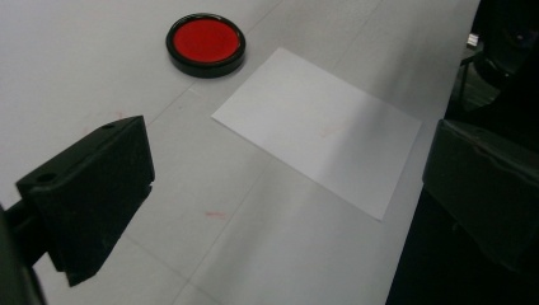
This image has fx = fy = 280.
Length of the paper near column 318, row 127 (longest side)? Approximately 14.7 centimetres.
Depth to the paper near column 318, row 127, please. Approximately 22.5 centimetres.
